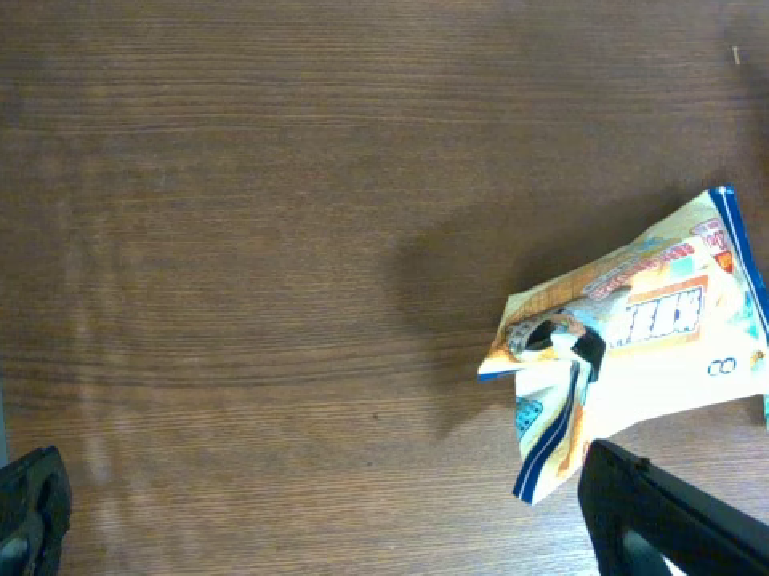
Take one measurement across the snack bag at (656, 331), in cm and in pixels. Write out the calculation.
Real size ≈ 16.8 cm
Opposite edges: (517, 390), (763, 286)
Size in pixels = √((763 - 517)² + (390 - 286)²) = 267 px
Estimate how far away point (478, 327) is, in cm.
33.6
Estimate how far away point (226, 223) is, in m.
0.329
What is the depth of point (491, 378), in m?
0.332
